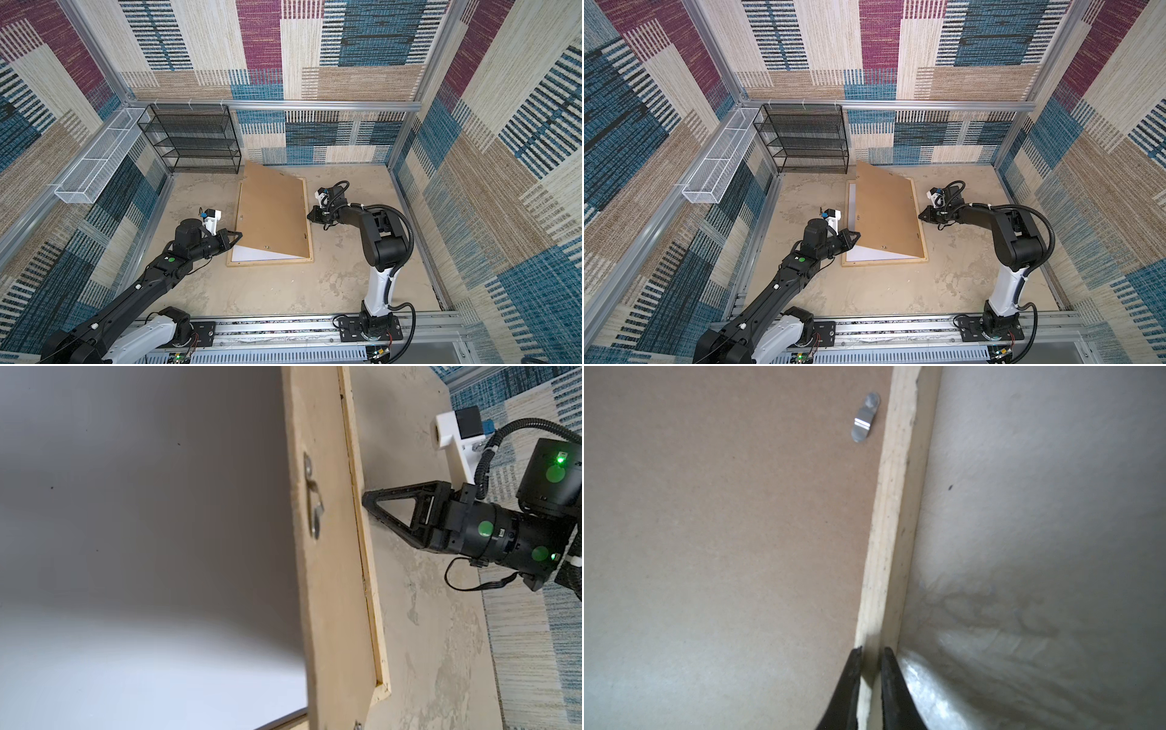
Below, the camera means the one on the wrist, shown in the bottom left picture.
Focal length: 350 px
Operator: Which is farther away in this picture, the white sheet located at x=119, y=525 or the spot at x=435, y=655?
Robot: the spot at x=435, y=655
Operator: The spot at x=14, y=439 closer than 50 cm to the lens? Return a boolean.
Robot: true
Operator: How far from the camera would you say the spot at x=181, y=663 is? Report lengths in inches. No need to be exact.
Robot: around 9 in
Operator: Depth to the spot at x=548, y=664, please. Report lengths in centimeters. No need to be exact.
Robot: around 62 cm
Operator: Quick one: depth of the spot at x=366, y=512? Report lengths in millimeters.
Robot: around 395 mm
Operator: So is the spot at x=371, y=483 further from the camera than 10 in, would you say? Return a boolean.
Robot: true
